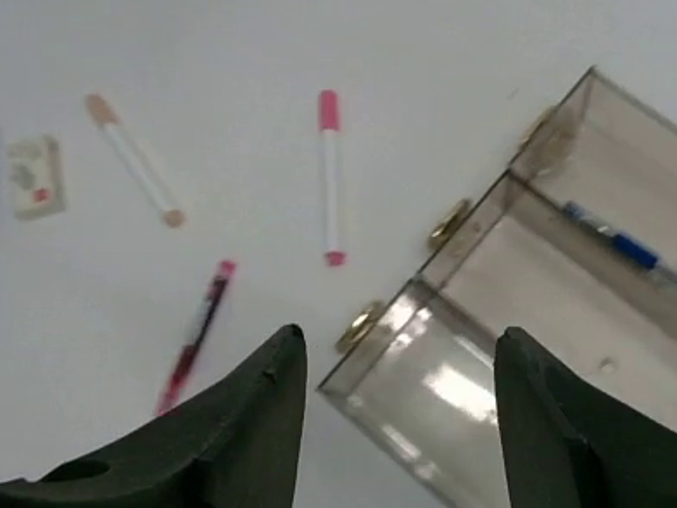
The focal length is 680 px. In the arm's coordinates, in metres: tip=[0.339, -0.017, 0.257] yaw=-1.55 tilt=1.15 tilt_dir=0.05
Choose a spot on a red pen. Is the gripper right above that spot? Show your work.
Red pen: at (206, 313)
Spot straight below the gripper: (441, 412)
Offset right in the image: about -0.151 m
Offset up in the image: about 0.064 m
Image right, in the arm's axes = (cos(yaw), sin(yaw)) = (cos(-1.55), sin(-1.55)) = (0.021, -1.000)
Image up, in the arm's axes = (-sin(yaw), cos(yaw)) = (1.000, 0.021)
Move = offset right * image right + offset up * image up = -0.151 * (0.021, -1.000) + 0.064 * (1.000, 0.021) = (0.061, 0.152) m
Goal = tip + move = (0.339, -0.017) + (0.061, 0.152) = (0.400, 0.135) m
Length of the move = sqrt(0.061^2 + 0.152^2) = 0.164 m
Lined up (within 0.02 m)? 0.164 >= 0.02, so no
